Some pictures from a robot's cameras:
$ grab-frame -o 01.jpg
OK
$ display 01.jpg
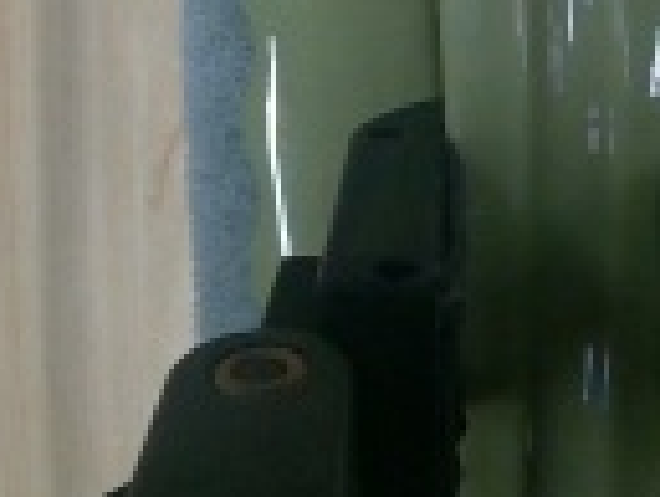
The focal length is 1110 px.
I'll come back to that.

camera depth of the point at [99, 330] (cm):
25.8
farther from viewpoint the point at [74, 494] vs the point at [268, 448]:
point at [74, 494]
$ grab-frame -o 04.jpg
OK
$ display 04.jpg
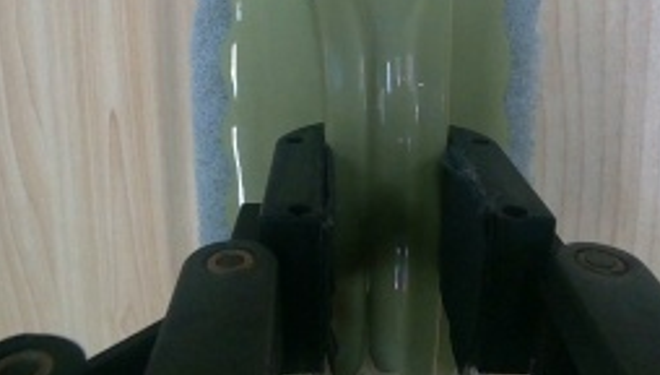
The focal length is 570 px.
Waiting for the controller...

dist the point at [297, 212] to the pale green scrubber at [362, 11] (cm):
3.8
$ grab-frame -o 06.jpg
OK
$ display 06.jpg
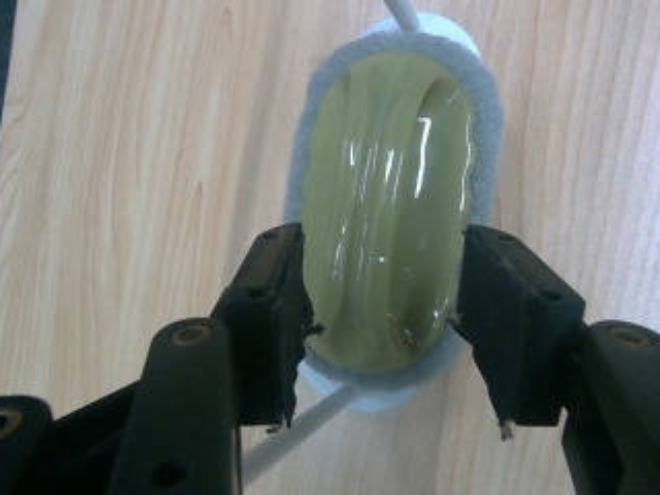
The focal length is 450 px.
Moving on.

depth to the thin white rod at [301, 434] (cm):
15.1
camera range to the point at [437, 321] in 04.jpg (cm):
10.3
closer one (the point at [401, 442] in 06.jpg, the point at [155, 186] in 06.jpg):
point at [401, 442] in 06.jpg
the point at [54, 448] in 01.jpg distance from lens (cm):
27.1
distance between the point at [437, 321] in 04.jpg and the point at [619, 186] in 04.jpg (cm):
10.4
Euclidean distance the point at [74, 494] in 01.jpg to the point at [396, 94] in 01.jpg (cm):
18.4
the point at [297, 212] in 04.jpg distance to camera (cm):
8.0
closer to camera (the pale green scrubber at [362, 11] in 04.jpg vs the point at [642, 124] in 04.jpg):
pale green scrubber at [362, 11] in 04.jpg
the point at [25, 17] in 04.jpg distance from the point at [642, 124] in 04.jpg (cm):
26.2
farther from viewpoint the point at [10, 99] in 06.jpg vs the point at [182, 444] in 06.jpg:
point at [10, 99] in 06.jpg
